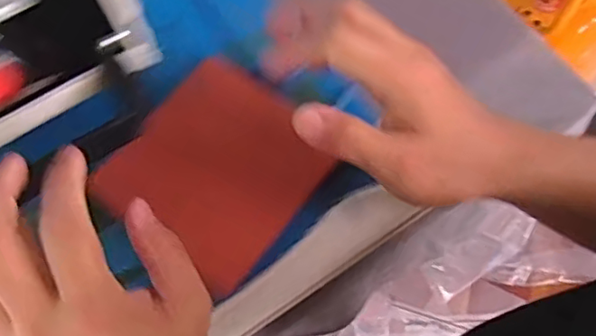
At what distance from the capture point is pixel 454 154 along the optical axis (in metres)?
0.30

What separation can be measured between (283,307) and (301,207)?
75mm

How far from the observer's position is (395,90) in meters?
0.30

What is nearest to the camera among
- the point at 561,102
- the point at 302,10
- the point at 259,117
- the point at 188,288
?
the point at 188,288

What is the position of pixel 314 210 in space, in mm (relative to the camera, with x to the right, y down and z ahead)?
(11, 29, 410)

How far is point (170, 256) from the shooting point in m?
0.30

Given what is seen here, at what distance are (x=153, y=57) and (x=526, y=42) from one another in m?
0.42

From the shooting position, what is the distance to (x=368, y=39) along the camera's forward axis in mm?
311

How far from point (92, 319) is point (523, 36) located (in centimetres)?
52.6

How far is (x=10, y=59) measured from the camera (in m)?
0.30

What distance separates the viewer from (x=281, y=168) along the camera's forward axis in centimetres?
41.0

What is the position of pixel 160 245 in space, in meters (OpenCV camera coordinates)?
(-0.068, 0.038, 0.296)

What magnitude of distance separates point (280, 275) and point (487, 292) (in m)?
1.05

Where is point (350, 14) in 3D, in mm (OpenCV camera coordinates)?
(28, -82, 321)

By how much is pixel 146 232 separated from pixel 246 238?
0.12 m

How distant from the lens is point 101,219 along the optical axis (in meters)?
0.41

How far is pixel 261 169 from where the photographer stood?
1.358ft

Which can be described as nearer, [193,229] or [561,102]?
[193,229]

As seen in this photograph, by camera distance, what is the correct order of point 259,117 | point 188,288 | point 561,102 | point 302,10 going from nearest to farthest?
point 188,288, point 302,10, point 259,117, point 561,102

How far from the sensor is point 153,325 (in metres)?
0.27

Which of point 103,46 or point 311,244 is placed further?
point 311,244

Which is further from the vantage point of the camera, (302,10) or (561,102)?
(561,102)

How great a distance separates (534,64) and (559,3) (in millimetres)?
511
